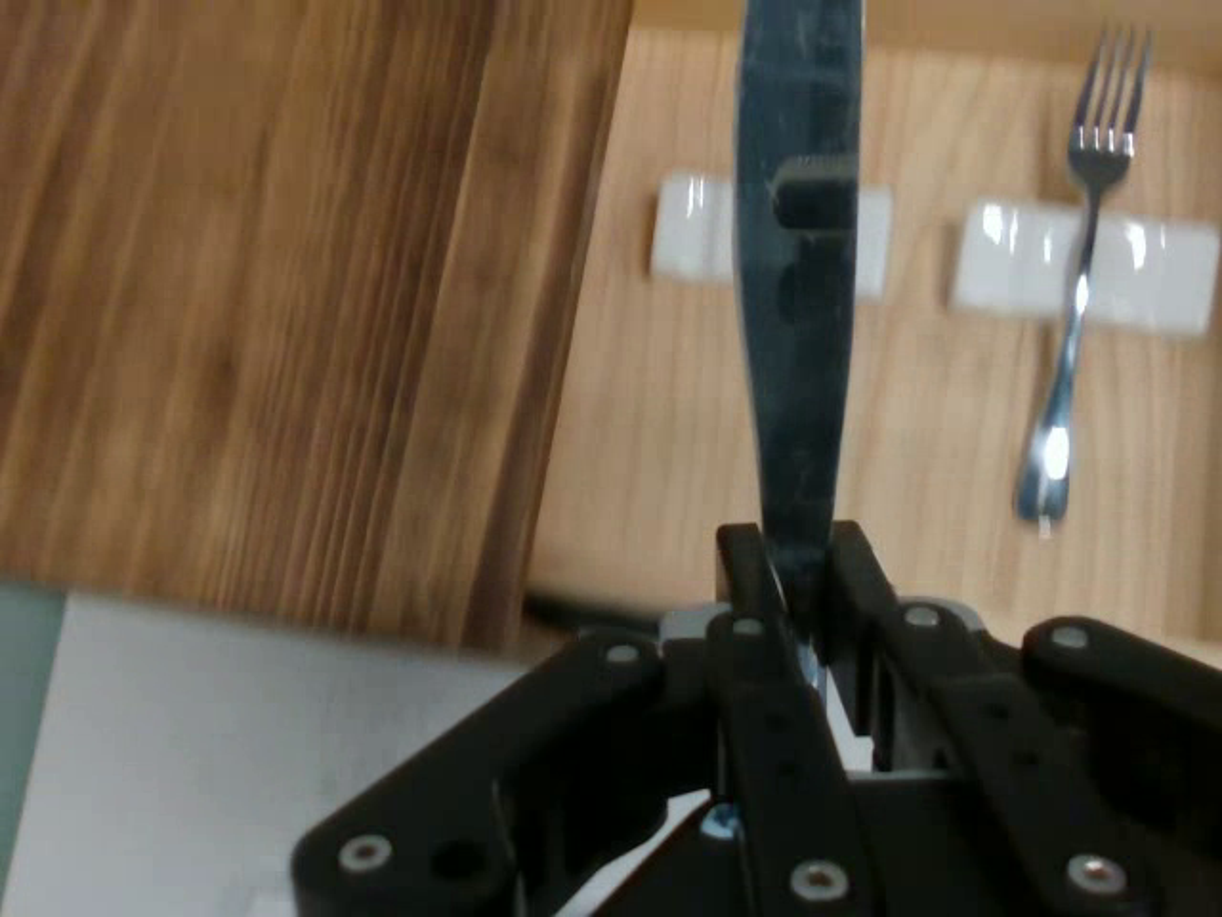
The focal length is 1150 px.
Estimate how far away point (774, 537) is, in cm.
18.7
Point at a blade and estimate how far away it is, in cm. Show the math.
Pixel: (799, 71)
Edge pixels: (740, 307), (853, 311)
Apparent size = sqrt((853 - 740)^2 + (311 - 307)^2) = 113 px
Real size: about 1.6 cm
Distance from the camera = focal length * real size / apparent size = 1150 * 1.6 / 113 = 16.3 cm
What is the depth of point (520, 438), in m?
0.410
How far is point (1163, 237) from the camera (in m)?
0.505
